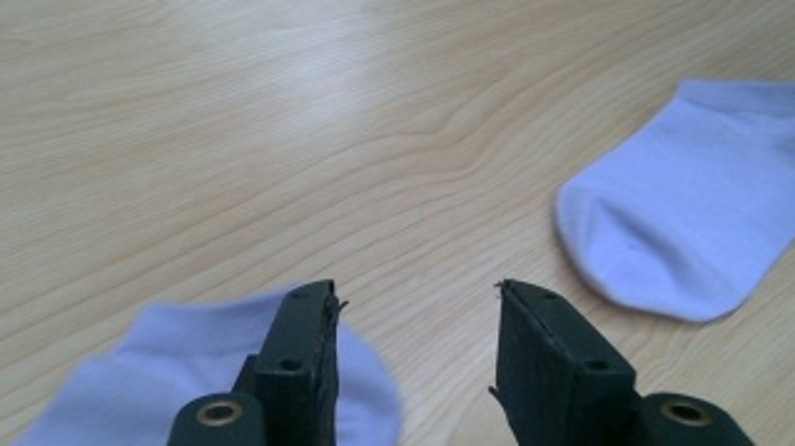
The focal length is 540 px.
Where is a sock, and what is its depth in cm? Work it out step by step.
Location: (681, 213)
Edge pixels: (659, 112), (781, 253)
Size in pixels = sqrt((781 - 659)^2 + (253 - 112)^2) = 186 px
Actual size ≈ 8.5 cm
Depth = focal length * actual size / size in pixels = 540 * 8.5 / 186 = 24.7 cm
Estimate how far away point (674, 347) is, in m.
0.20
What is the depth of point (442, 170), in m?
0.24
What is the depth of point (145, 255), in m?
0.21
